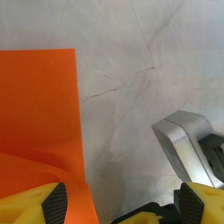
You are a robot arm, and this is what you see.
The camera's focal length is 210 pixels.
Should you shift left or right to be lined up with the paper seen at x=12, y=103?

left

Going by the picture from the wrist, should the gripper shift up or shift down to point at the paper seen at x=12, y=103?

up

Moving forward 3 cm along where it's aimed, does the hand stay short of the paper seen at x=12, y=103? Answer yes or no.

no

